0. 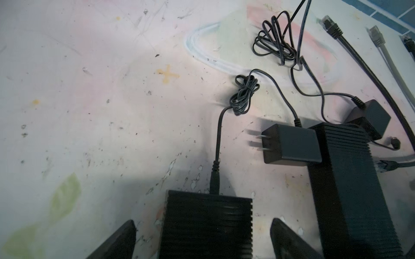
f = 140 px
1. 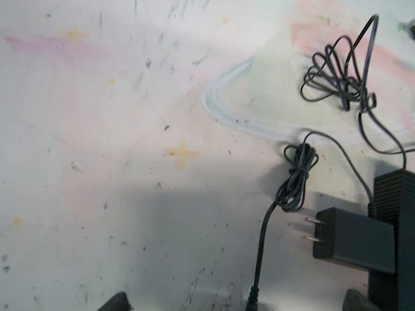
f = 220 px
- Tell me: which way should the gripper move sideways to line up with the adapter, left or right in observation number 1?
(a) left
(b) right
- (b)
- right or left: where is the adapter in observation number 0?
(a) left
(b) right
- (b)
